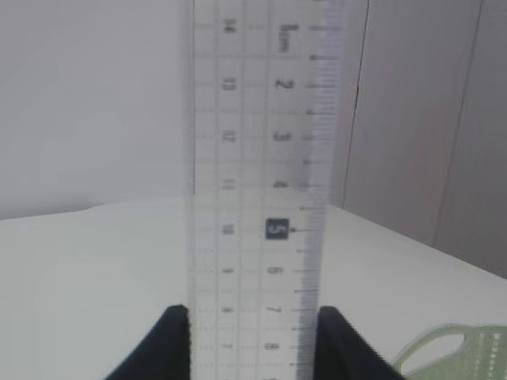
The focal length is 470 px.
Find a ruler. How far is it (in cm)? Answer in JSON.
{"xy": [265, 57], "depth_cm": 8.9}
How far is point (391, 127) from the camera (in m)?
1.11
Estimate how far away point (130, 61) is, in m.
0.80
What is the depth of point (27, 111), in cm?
75.0
